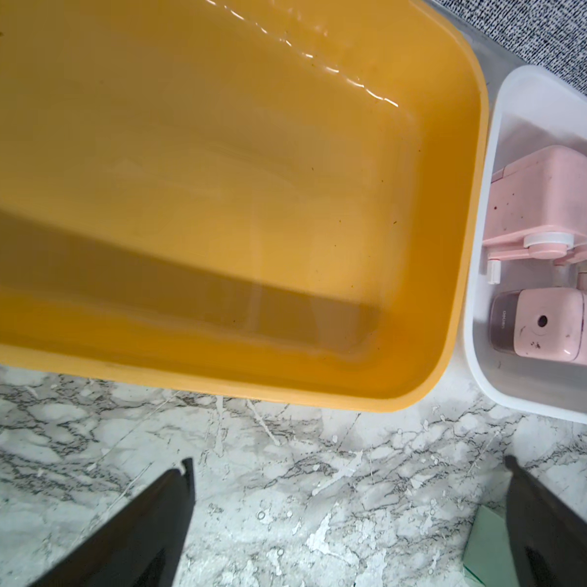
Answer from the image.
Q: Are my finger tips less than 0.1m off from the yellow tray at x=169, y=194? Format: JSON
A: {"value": false}
